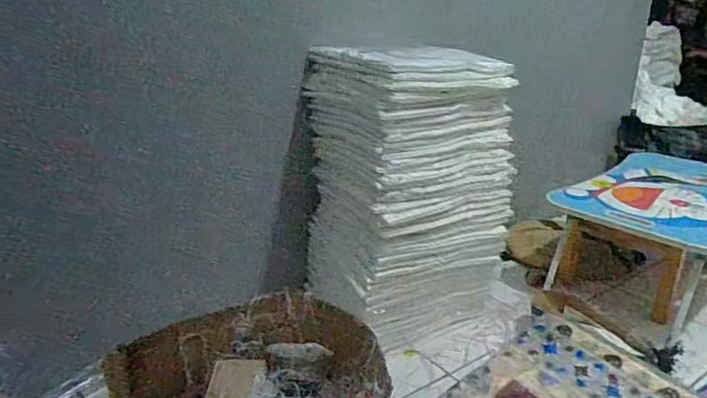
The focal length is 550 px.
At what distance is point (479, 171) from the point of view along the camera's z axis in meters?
1.12

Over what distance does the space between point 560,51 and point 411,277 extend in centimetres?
109.1

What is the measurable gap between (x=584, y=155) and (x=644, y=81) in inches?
22.95

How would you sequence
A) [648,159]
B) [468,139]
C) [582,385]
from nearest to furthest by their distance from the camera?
1. [582,385]
2. [468,139]
3. [648,159]

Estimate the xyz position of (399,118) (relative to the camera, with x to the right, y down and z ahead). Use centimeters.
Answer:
(8.4, -14.6, 100.0)

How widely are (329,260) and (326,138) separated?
296 millimetres

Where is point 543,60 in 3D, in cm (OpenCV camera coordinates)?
(61.2, -44.5, 177.7)

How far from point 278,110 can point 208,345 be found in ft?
1.80

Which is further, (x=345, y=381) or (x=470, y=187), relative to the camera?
(x=470, y=187)

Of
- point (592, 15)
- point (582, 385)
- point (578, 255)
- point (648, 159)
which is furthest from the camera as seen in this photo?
point (592, 15)

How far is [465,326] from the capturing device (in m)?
1.25

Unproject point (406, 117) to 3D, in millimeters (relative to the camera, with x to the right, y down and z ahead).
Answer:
(97, -148, 1009)

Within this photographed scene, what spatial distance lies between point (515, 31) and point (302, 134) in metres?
0.87

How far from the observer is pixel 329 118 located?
1223 mm

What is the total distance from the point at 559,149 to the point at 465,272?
0.96 m

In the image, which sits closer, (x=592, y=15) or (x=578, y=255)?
(x=578, y=255)

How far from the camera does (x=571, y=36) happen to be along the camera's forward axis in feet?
5.87

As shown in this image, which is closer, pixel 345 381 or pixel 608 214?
pixel 345 381

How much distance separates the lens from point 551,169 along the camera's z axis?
6.513 ft

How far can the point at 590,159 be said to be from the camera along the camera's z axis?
2.03 meters

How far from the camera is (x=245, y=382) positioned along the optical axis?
742mm

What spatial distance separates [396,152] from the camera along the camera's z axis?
39.99 inches

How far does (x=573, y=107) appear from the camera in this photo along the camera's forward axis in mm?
1917
